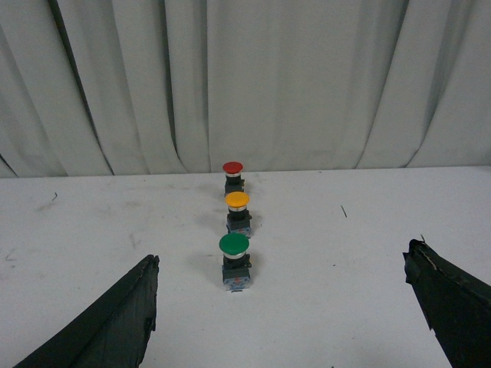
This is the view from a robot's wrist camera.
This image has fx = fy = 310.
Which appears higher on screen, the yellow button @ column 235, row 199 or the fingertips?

In the picture, the yellow button @ column 235, row 199 appears higher than the fingertips.

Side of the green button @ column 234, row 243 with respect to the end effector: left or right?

From what I can see, left.

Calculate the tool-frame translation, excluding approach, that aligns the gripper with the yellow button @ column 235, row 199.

Shift 1.0 inches left and 7.1 inches down.

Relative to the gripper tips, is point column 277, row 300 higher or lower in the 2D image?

Point column 277, row 300 is lower in the 2D image.

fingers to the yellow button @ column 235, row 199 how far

Distance is 14.4 inches.

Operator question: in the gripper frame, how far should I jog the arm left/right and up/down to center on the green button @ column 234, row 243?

You'd move 0.9 inches left and 7.8 inches down.

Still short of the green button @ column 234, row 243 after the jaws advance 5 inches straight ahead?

Yes.

